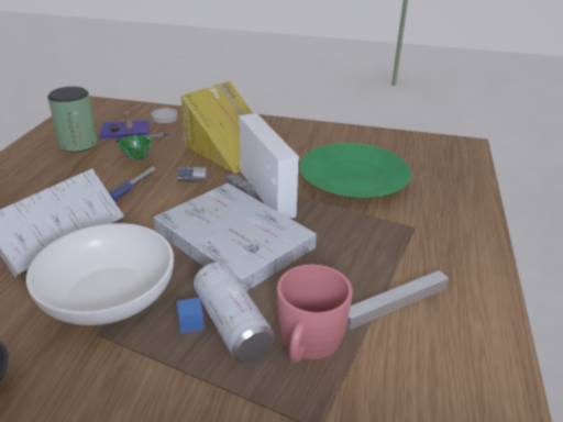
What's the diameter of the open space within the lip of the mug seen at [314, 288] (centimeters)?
approximately 7.7 cm
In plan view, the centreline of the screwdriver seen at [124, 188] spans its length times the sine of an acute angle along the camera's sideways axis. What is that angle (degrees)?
approximately 26°
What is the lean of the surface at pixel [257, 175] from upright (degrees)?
approximately 0°
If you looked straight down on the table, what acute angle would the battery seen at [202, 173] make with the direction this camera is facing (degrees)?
approximately 90°
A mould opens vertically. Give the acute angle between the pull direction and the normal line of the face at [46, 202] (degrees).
approximately 45°
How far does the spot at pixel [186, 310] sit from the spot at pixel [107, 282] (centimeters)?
approximately 14.0 cm
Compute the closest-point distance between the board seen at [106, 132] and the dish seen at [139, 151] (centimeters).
approximately 5.2 cm
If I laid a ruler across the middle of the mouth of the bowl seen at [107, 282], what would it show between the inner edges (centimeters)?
approximately 17.0 cm
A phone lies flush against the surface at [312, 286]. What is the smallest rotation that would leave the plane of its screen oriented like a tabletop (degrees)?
approximately 87°
